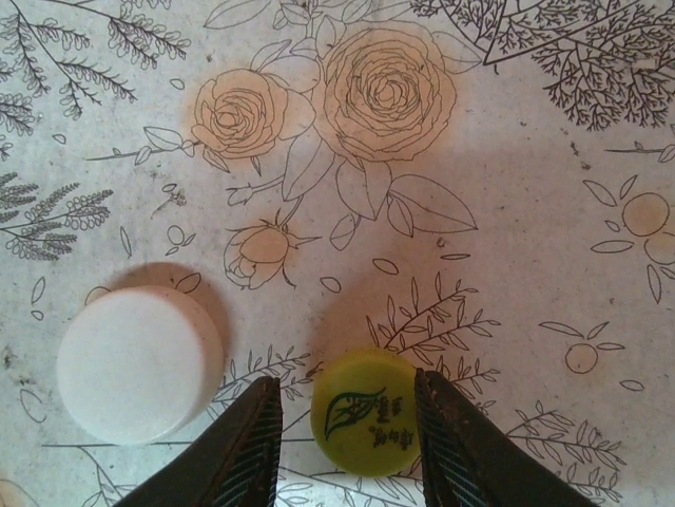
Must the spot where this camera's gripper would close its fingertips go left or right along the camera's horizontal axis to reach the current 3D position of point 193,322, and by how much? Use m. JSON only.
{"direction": "left", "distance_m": 0.038}

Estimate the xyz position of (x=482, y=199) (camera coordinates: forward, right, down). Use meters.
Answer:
(0.111, 0.039, -0.016)

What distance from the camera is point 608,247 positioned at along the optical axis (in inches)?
4.30

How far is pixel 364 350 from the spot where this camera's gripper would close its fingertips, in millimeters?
14

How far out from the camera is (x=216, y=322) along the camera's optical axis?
4.42 inches

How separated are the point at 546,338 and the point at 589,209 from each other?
37 millimetres

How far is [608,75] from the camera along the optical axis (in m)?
0.11

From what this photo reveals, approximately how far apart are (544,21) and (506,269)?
2.77 inches

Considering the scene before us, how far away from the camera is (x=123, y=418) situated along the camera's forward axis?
0.10 metres

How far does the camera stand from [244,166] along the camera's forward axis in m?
0.12

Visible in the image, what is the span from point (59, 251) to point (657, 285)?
6.47 inches

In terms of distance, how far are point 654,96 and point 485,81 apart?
0.150 feet

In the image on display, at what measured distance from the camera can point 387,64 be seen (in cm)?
11.5

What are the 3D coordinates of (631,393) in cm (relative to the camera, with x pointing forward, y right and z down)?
(10.7, 7.7, 3.6)

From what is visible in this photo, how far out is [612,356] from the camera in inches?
4.23

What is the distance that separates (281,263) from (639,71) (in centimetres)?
11.2

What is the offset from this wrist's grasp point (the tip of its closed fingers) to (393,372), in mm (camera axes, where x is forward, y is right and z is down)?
(0, 11, -5)

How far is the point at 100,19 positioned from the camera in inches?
4.68

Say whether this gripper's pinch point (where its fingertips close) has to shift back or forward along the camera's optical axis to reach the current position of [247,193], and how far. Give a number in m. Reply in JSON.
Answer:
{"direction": "forward", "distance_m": 0.018}

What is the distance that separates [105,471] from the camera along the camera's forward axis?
111 millimetres

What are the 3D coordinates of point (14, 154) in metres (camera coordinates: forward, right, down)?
(0.118, -0.094, -0.030)

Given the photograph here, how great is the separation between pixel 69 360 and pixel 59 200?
1.82 inches
